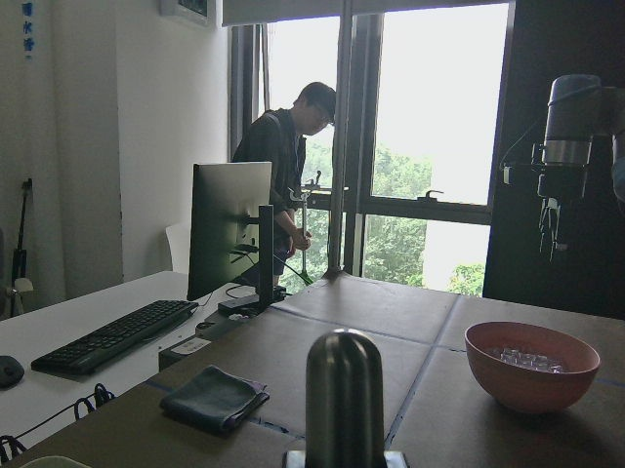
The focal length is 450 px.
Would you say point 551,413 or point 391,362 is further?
point 391,362

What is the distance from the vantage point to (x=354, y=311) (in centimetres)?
112.4

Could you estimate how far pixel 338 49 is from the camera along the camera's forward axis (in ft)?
4.475

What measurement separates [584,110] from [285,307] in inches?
29.50

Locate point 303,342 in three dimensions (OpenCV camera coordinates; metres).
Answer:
(-0.020, 0.217, 0.928)

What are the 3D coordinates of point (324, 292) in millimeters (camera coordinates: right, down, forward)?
(33, 155, 1267)

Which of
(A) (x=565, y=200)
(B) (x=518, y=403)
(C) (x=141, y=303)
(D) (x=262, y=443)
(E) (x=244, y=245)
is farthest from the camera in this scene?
(C) (x=141, y=303)

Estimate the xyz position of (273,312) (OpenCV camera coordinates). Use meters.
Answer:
(-0.094, 0.183, 1.093)

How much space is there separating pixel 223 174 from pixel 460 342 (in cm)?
67.2

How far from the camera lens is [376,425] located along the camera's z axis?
0.119 m

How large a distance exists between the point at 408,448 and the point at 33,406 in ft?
2.229

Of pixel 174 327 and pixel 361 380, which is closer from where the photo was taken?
pixel 361 380

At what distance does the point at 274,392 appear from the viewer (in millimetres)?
732

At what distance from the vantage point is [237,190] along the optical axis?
1202mm

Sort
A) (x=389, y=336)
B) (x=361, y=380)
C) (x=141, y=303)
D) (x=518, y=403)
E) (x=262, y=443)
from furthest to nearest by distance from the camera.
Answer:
1. (x=141, y=303)
2. (x=389, y=336)
3. (x=518, y=403)
4. (x=262, y=443)
5. (x=361, y=380)

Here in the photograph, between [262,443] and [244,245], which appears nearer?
[262,443]

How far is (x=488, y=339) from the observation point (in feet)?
2.665

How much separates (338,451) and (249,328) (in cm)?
90.0

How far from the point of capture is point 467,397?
74.2 cm

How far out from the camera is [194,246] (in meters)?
1.041

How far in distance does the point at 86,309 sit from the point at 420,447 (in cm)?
106.4

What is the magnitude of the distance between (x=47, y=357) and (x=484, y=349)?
896mm

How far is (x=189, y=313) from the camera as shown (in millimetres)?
1282
